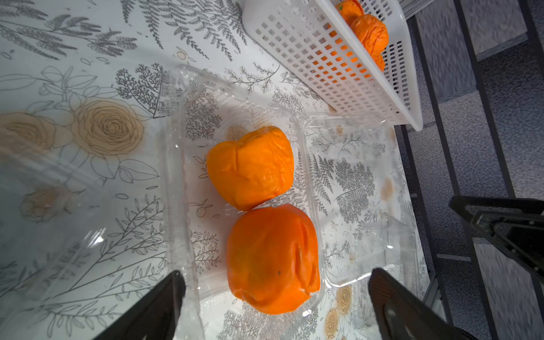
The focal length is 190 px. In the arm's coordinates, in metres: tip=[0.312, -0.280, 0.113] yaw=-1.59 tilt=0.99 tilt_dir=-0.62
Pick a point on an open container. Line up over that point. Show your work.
Open container: pixel (182, 176)
Where the gripper would land: (203, 258)
Offset right in the image: about -0.026 m
Offset up in the image: about 0.064 m
Image right, in the arm's axes = (cos(yaw), sin(yaw)) = (cos(-1.59), sin(-1.59)) = (-0.019, -1.000)
Image up, in the arm's axes = (-sin(yaw), cos(yaw)) = (1.000, -0.019)
Move = offset right * image right + offset up * image up = -0.026 * (-0.019, -1.000) + 0.064 * (1.000, -0.019) = (0.064, 0.025) m
Target = tip + move = (0.312, -0.280) + (0.064, 0.025) = (0.376, -0.255) m
Distance to move = sqrt(0.064^2 + 0.025^2) = 0.069 m
Lined up already (within 0.02 m)? 0.069 >= 0.02, so no
